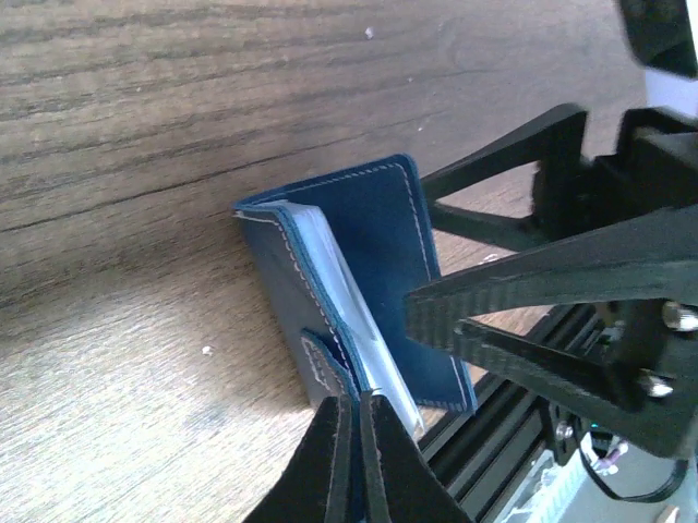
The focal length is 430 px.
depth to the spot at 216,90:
17 cm
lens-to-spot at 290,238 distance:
12 cm
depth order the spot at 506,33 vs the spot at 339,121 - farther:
The spot at 506,33
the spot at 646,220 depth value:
10 cm
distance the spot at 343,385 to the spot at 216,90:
13 cm
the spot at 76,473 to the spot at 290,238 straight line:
11 cm
